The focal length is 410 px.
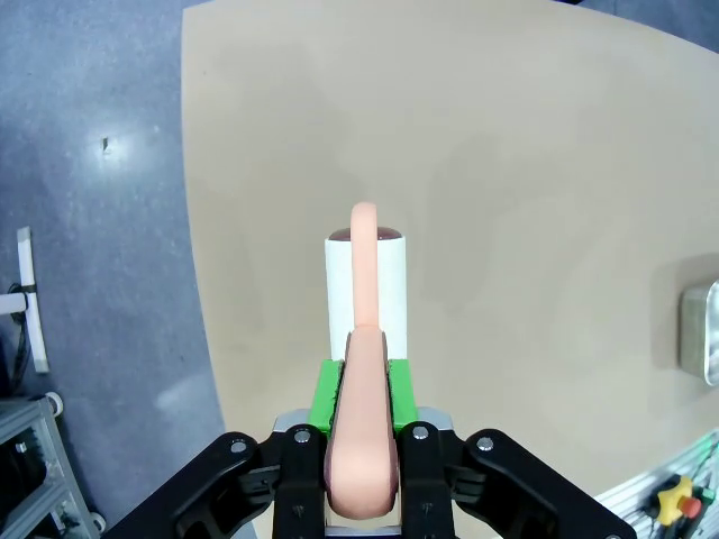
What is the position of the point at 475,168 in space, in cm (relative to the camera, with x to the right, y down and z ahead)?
(10.9, -9.9, 36.1)

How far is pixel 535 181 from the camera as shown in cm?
36.9

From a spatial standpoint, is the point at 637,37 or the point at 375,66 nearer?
the point at 375,66

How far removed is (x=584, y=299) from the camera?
379 millimetres

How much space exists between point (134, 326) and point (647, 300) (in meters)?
1.199

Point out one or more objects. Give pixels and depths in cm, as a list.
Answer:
- pan (703,337): 34.9 cm

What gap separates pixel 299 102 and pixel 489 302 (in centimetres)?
25.1

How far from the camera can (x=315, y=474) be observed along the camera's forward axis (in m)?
0.101

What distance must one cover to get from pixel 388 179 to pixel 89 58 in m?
1.316

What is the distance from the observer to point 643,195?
1.276ft

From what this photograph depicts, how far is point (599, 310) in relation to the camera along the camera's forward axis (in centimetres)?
38.2

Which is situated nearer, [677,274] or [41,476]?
[677,274]

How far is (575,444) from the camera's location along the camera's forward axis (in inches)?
15.06

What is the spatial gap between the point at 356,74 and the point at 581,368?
1.219 feet

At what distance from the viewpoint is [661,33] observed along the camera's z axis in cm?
39.7

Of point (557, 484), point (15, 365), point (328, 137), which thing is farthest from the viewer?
point (15, 365)

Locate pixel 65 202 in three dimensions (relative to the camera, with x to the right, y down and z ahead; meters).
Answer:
(-0.909, -0.227, 1.026)

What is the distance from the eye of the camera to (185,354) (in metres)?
1.082
